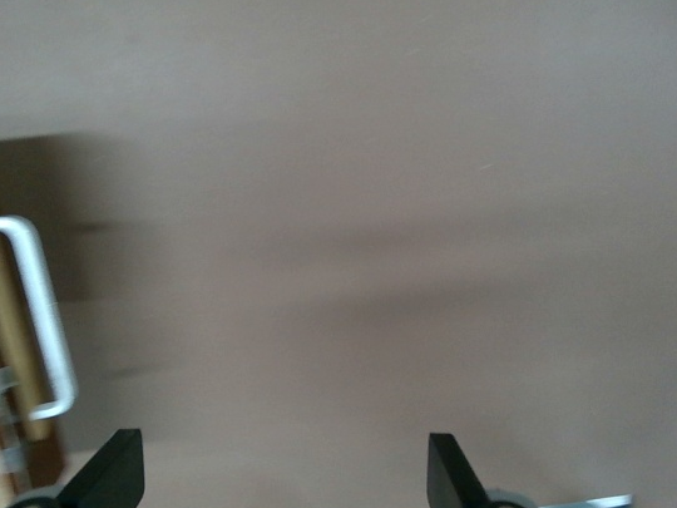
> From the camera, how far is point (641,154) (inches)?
22.1 inches
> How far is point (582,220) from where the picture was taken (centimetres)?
57.2 centimetres
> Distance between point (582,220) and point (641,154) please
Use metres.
0.096 metres
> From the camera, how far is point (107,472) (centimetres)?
12.0 centimetres
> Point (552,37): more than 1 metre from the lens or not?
no
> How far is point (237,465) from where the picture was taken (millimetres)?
596 millimetres
